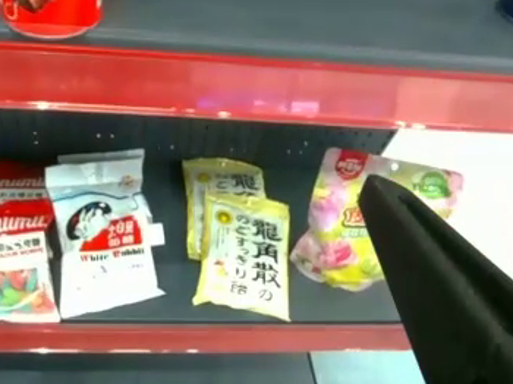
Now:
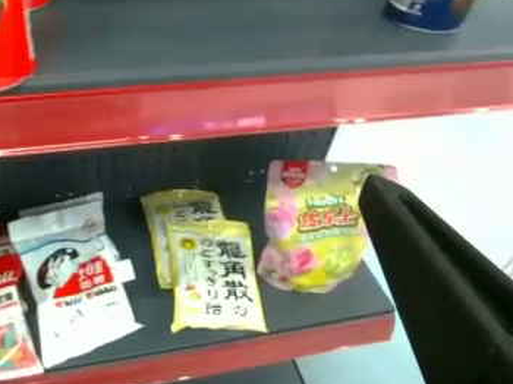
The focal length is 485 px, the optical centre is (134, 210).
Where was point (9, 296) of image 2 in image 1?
[36, 242]
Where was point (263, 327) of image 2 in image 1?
[286, 315]
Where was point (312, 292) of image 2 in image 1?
[343, 288]
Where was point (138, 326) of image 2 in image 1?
[159, 292]
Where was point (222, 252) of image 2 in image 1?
[257, 232]
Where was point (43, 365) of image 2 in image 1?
[60, 315]
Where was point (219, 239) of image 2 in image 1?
[256, 218]
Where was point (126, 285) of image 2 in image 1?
[154, 249]
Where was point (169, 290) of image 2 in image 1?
[197, 262]
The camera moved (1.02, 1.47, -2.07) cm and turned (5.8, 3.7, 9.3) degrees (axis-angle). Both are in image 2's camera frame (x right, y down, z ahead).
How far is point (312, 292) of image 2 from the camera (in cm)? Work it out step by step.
Match in image 1: (343, 288)
Lens distortion: small
With the camera's turn undone = (343, 288) rotated by (-5.8, -3.7, -9.3) degrees = (324, 304)
Shift in x = 324 − 312 = 12 px
Pixels from centre = 324 − 134 = 190 px
Depth = (focal length × move right − pixels from centre × move ahead) / shift = (485 × 1.02 − 190 × (-2.07)) / 12 = (494.7 − (-393.3)) / 12 = 888 / 12 = 74.0 cm
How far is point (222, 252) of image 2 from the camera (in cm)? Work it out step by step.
Match in image 1: (257, 232)
Lens distortion: small
With the camera's turn undone = (257, 232) rotated by (-5.8, -3.7, -9.3) degrees = (231, 263)
Shift in y = 263 − 252 = 11 px
Pixels from centre = 263 − 210 = 53 px
Depth = (focal length × move down − pixels from centre × move ahead) / shift = (485 × 1.47 − 53 × (-2.07)) / 11 = (712.95 − (-109.71)) / 11 = 822.66 / 11 = 74.8 cm
